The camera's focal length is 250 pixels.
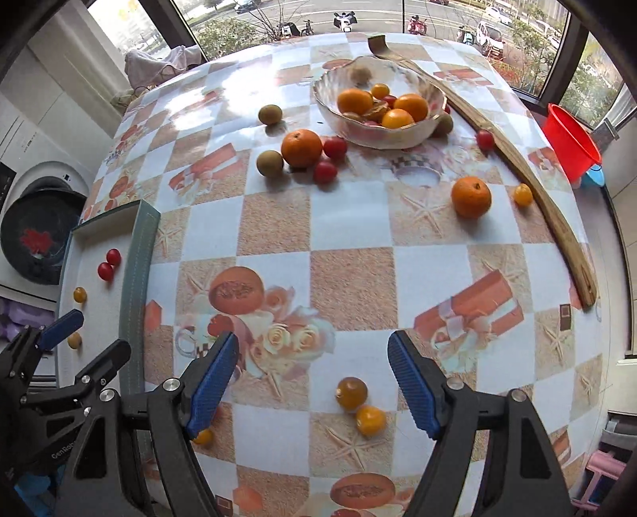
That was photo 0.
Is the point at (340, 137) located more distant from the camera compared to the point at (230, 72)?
No

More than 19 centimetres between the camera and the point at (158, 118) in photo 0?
Yes

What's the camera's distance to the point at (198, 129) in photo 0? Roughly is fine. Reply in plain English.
The camera depth at the point at (198, 129) in photo 0 is 27 centimetres.

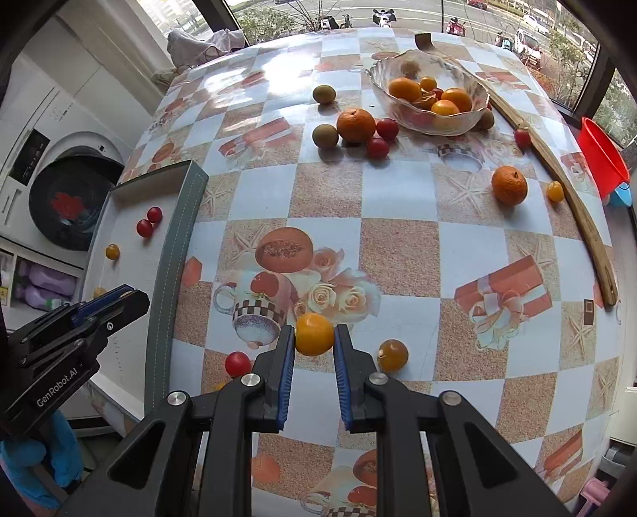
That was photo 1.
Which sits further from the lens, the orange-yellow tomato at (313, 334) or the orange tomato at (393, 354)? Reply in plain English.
Comparing the orange-yellow tomato at (313, 334) and the orange tomato at (393, 354), the more distant object is the orange tomato.

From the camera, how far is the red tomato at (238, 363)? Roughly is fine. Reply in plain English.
The camera depth at the red tomato at (238, 363) is 18 centimetres.

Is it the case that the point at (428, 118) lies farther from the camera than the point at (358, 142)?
No

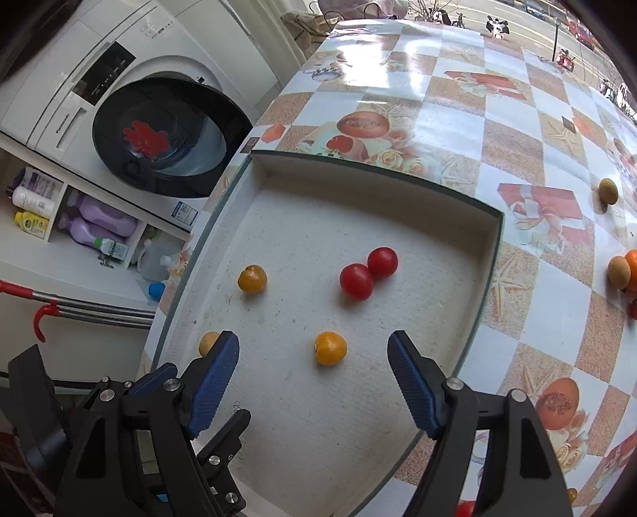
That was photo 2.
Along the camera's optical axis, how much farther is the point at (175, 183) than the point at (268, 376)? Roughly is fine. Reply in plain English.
With the point at (268, 376) set to zero depth, the point at (175, 183) sits at 51 centimetres.

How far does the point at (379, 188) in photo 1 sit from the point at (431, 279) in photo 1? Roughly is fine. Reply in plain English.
Measured point to point, the point at (431, 279) in photo 1 and the point at (379, 188) in photo 1 are 9 centimetres apart.

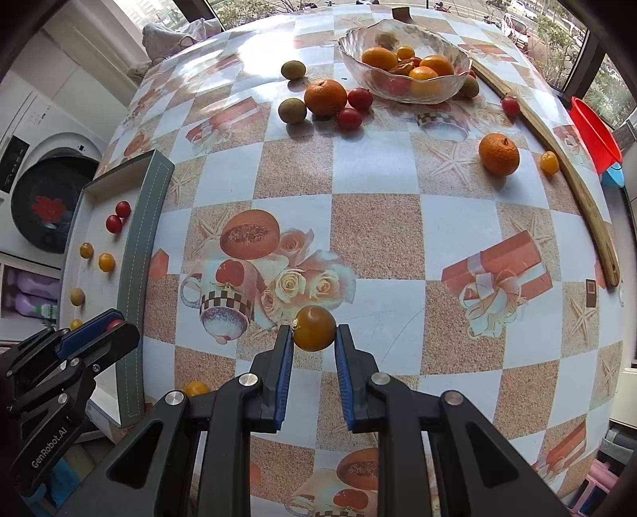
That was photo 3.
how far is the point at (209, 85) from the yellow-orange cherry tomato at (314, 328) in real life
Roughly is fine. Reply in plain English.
Taking depth into account, the yellow-orange cherry tomato at (314, 328) and the point at (209, 85) are 36 centimetres apart.

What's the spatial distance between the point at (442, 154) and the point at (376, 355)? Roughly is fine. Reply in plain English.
The point at (442, 154) and the point at (376, 355) are 16 centimetres apart.

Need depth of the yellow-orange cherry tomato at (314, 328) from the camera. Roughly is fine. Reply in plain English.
The camera's distance to the yellow-orange cherry tomato at (314, 328) comes out to 11 centimetres.

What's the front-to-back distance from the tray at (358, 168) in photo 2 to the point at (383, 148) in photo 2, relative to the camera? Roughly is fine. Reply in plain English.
The front-to-back separation from the tray at (358, 168) in photo 2 back to the point at (383, 148) in photo 2 is 3 centimetres.

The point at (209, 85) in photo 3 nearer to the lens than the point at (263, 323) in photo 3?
No

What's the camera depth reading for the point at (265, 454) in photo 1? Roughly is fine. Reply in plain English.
The point at (265, 454) in photo 1 has a depth from the camera of 17 centimetres.

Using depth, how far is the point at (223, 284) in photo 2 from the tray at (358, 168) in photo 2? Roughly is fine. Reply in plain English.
In the real scene, the point at (223, 284) in photo 2 and the tray at (358, 168) in photo 2 are separated by 15 centimetres, point to point.

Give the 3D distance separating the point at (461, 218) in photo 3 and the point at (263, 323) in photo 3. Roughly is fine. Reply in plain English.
The distance from the point at (461, 218) in photo 3 to the point at (263, 323) in photo 3 is 16 centimetres.

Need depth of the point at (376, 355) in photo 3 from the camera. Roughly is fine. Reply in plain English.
The distance between the lens and the point at (376, 355) in photo 3 is 15 centimetres.

